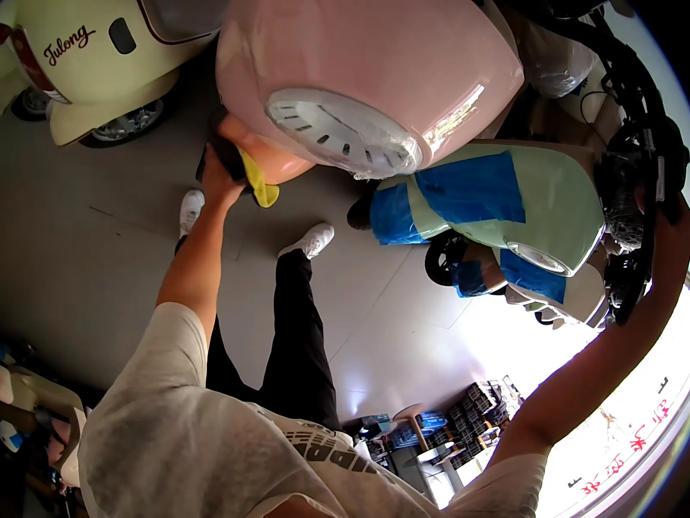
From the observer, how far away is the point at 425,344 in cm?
211.3

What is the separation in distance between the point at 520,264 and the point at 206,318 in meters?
0.938

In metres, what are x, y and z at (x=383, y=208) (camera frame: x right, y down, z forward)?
(0.118, -0.151, 0.792)

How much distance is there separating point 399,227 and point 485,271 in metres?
0.630

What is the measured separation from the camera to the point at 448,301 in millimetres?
1884

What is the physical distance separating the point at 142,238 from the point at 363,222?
1056 mm

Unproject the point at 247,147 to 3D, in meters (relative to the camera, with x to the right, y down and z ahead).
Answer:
(-0.237, -0.280, 0.589)

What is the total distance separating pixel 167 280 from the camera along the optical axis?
0.321 metres

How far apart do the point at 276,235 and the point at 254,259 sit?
168mm

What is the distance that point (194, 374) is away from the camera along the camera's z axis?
0.242 metres

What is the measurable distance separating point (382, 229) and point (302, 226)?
49.2 centimetres

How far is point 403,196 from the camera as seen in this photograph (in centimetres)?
74.6

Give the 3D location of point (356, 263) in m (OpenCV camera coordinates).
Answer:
(0.060, 0.024, 1.360)

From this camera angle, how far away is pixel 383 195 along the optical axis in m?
0.783

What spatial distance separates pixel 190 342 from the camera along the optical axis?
0.852 ft

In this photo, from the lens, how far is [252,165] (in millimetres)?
520

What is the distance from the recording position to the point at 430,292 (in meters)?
1.696
